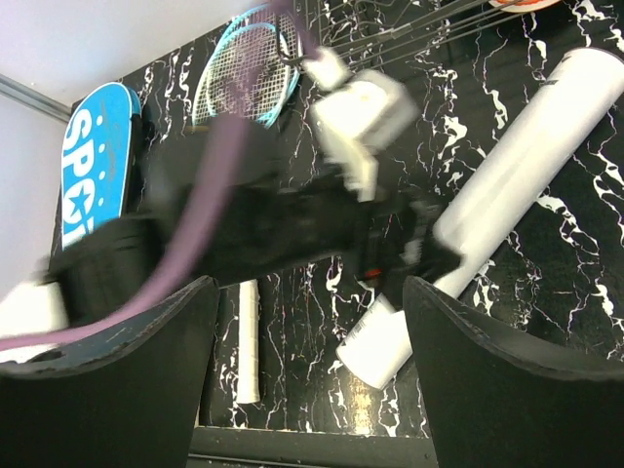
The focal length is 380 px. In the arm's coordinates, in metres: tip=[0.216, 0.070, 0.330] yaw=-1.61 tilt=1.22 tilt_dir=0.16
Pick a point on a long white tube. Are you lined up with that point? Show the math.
Long white tube: at (583, 87)
Where the gripper would land if lowered straight down: (454, 329)
Offset right in the picture ≈ 0.151 m
Offset up in the picture ≈ 0.208 m
Picture right, in the arm's axes = (cos(yaw), sin(yaw)) = (cos(-1.61), sin(-1.61)) = (-0.039, -0.999)
Picture up, in the arm's axes = (-sin(yaw), cos(yaw)) = (0.999, -0.039)
Move = offset right × picture right + offset up × picture up = 0.151 × (-0.039, -0.999) + 0.208 × (0.999, -0.039) = (0.202, -0.159) m
Target = tip + move = (0.216, 0.070) + (0.202, -0.159) = (0.418, -0.089) m
Distance to move = √(0.202² + (-0.159)²) = 0.257 m
Lined up (within 0.02 m)? 0.257 ≥ 0.02, so no
